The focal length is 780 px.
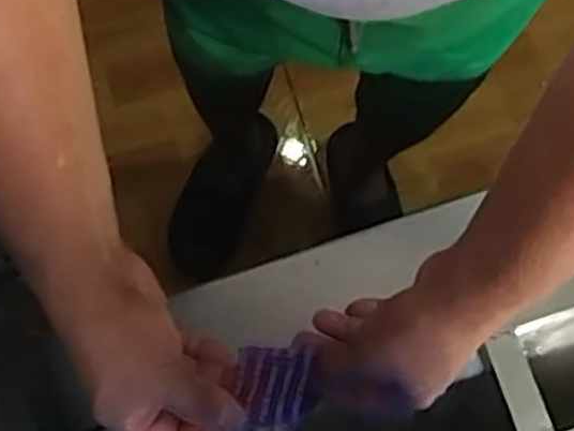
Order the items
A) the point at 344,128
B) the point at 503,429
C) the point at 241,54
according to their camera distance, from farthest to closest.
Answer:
the point at 344,128 → the point at 241,54 → the point at 503,429

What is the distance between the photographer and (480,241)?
39.5 centimetres

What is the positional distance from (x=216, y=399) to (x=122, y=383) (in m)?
0.051

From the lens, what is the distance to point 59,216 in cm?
36.8

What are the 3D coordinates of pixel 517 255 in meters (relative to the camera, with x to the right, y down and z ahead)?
(0.110, 0.019, 0.376)

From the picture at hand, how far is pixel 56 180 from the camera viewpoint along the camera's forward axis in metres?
0.362

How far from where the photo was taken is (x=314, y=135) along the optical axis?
1171 millimetres

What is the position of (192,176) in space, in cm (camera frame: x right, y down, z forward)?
(-13.7, -5.6, 113.3)

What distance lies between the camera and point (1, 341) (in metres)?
0.509

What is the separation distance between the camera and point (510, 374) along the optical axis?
0.551 m

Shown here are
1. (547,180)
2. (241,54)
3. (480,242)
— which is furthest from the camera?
(241,54)

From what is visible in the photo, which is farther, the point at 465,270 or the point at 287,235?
the point at 287,235

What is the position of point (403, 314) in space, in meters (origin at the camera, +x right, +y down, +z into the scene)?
(0.062, 0.053, 0.421)

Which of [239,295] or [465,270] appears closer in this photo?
[465,270]

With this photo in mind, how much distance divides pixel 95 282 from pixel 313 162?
0.802m

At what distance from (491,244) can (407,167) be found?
79.2cm

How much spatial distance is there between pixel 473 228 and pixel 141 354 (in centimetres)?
18.2

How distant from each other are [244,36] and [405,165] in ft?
1.816

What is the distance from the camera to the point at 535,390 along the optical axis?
54.8 centimetres

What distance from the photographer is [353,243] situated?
0.582 meters

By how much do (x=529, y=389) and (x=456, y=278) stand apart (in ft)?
0.629

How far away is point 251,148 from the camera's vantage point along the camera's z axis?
1.171 m

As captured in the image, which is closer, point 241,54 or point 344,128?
point 241,54
